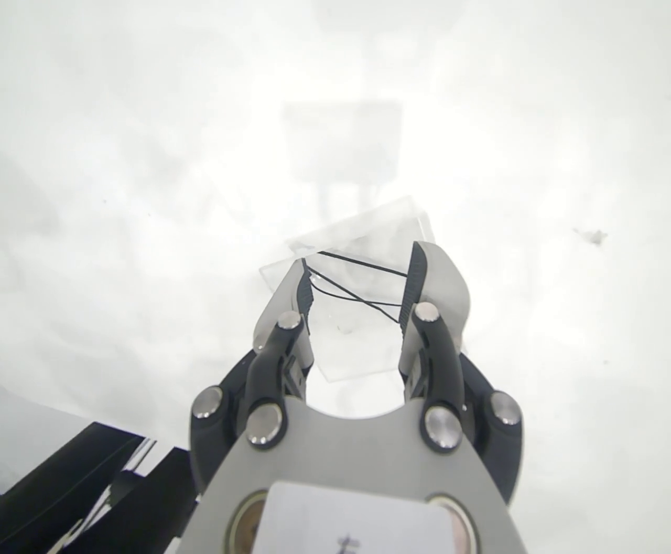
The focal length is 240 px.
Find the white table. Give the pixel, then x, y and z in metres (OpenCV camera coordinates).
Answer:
(157, 158), at (-0.129, -0.066, 0.152)

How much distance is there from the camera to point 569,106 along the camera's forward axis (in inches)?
4.58

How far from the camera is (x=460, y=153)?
130 mm

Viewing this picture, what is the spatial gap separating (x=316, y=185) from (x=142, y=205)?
0.426 feet

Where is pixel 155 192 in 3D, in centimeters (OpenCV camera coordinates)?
(-13.8, -4.6, 16.2)

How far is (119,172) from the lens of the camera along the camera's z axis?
0.159m

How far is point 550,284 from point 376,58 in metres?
0.172

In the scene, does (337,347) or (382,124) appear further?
(337,347)

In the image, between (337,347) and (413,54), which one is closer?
(413,54)

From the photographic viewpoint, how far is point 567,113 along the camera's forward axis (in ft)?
0.385

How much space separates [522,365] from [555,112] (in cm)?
17.5

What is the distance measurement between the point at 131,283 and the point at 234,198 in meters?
0.131

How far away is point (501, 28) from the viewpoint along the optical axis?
0.108m

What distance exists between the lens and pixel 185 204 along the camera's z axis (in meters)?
0.163

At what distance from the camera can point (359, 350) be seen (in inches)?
7.86

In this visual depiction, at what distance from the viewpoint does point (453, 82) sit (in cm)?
11.8

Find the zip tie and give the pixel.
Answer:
(362,263)

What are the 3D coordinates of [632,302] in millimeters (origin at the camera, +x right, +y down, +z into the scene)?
(181, 28, 153)

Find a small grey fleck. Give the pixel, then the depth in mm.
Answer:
(589, 236), 140 mm
